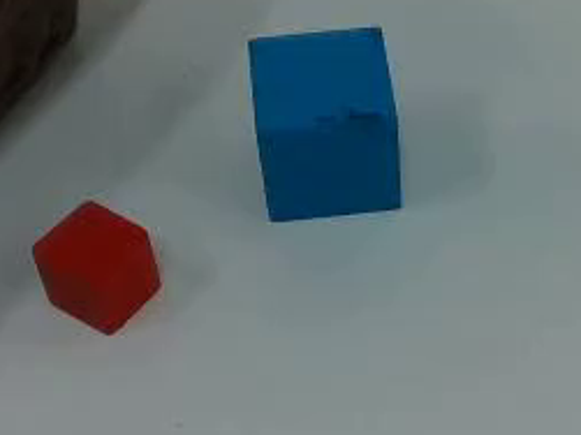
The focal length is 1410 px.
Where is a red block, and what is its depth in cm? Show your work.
Pixel: (96, 260)
Opposite edges: (57, 225), (139, 307)
Apparent size = √((139 - 57)² + (307 - 225)²) = 116 px
Actual size ≈ 3.9 cm
Distance = focal length · actual size / apparent size = 1410 · 3.9 / 116 = 47.4 cm
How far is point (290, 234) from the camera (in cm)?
51.6
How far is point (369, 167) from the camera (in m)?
0.50
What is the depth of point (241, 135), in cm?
55.0
